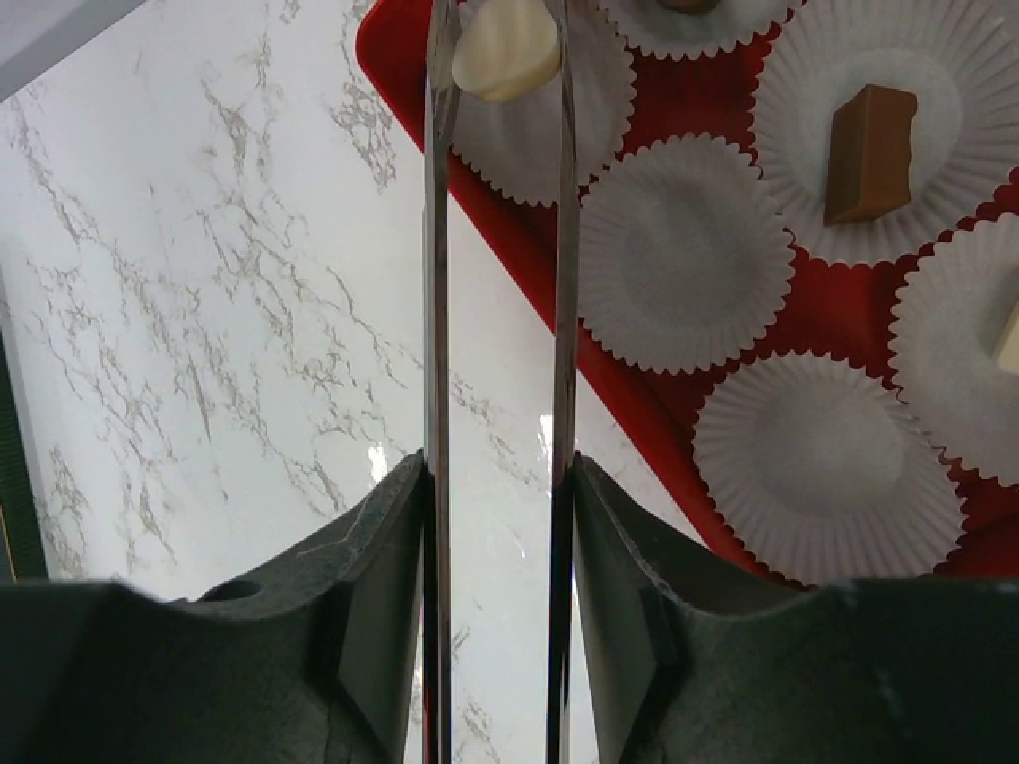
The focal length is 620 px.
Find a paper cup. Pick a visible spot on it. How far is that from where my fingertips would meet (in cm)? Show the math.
Where the fingertips would meet: pixel (498, 470), depth ≈ 14.9 cm
Paper cup: pixel (819, 468), depth ≈ 20.9 cm
Ahead = object depth − fingertip depth = 20.9 − 14.9 = 6.0 cm
Right of the fingertips ≈ 10.8 cm
Down from the fingertips ≈ 0.8 cm
Straight-line distance = √(ahead² + right² + down²) = √(6.0² + 10.8² + 0.8²) = 12.4 cm
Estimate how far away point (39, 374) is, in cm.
41.1
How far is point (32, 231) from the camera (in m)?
0.39
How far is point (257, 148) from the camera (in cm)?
30.6
